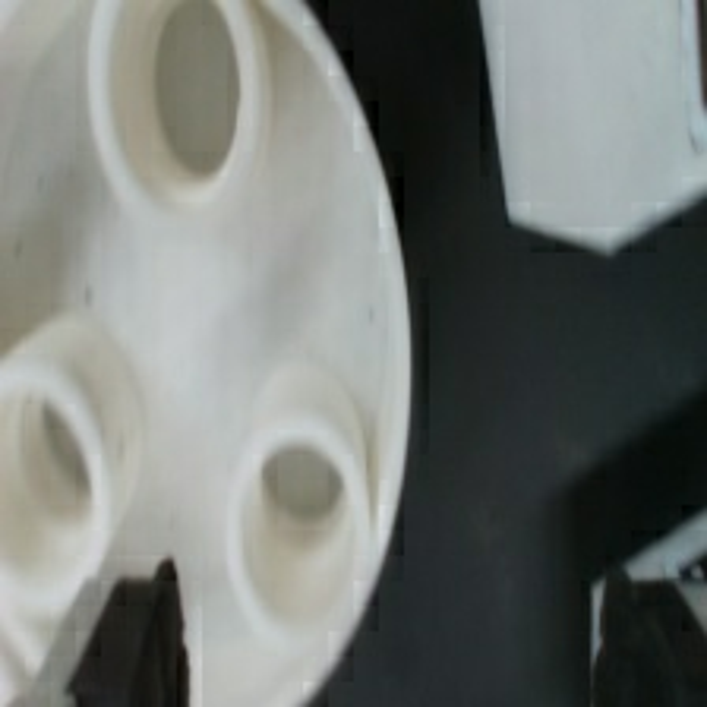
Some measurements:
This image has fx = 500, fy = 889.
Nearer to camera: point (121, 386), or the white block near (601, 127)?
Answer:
The white block near (601, 127).
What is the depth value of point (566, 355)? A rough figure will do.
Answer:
Approximately 14 centimetres.
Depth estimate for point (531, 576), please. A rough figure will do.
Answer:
Approximately 15 centimetres.
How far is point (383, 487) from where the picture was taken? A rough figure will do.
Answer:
Approximately 11 centimetres.
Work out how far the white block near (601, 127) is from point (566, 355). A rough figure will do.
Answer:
Approximately 5 centimetres.
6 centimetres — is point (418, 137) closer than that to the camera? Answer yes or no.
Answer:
No.
